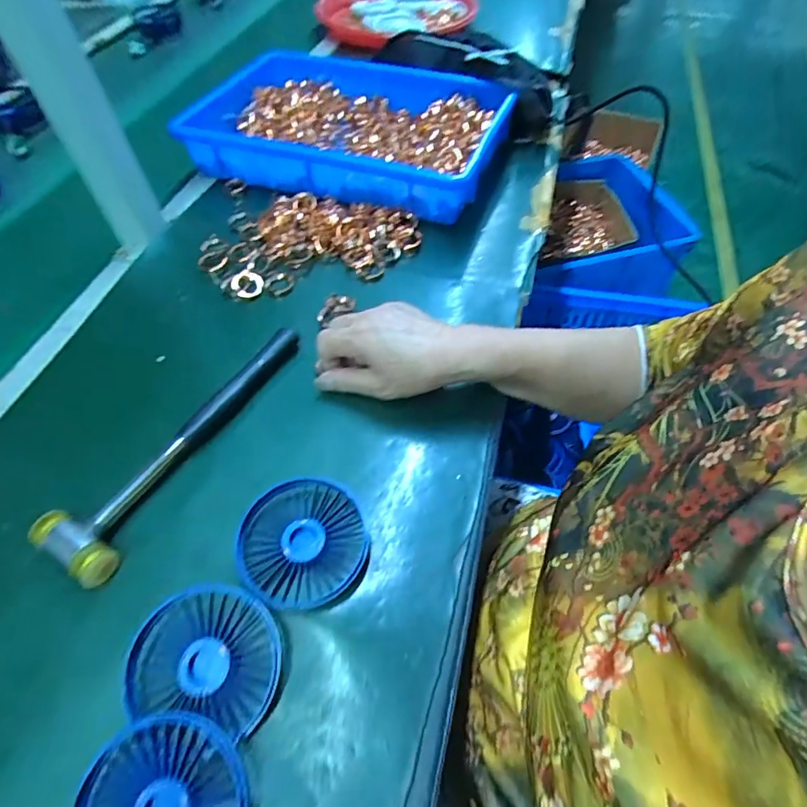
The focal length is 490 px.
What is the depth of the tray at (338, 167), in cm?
60.0
